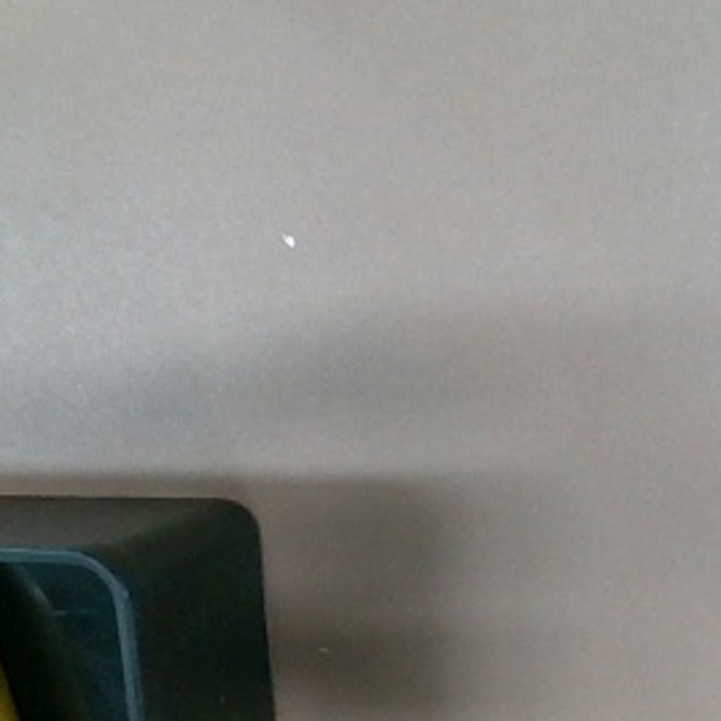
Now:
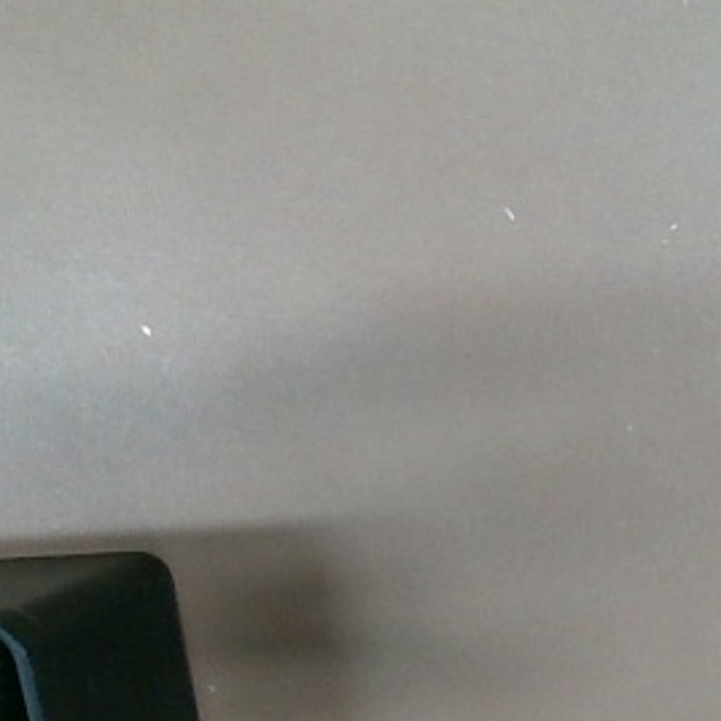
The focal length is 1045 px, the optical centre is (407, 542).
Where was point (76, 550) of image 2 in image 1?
[164, 495]
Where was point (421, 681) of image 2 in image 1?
[535, 669]
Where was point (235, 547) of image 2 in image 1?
[344, 506]
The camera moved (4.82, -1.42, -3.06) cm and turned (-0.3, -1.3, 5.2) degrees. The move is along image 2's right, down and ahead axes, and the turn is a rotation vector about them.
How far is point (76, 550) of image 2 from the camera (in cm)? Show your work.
In image 1: (164, 495)
Lens distortion: small
Without the rotation = (164, 495) rotated by (0.3, 1.3, -5.2) degrees = (185, 511)
Parallax in x = 185 − 76 = 109 px
Pixels from centre = 185 − 407 = -222 px
Depth = (focal length × move right − pixels from centre × move ahead) ÷ parallax = (1045 × 4.82 − (-222) × (-3.06)) ÷ 109 = (5036.9 − 679.32) ÷ 109 = 4357.58 ÷ 109 = 40.0 cm
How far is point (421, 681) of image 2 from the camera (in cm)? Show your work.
In image 1: (535, 669)
Lens distortion: small
Without the rotation = (535, 669) rotated by (0.3, 1.3, -5.2) degrees = (570, 651)
Parallax in x = 570 − 421 = 149 px
Pixels from centre = 570 − 407 = 163 px
Depth = (focal length × move right − pixels from centre × move ahead) ÷ parallax = (1045 × 4.82 − 163 × (-3.06)) ÷ 149 = (5036.9 − (-498.78)) ÷ 149 = 5535.68 ÷ 149 = 37.2 cm
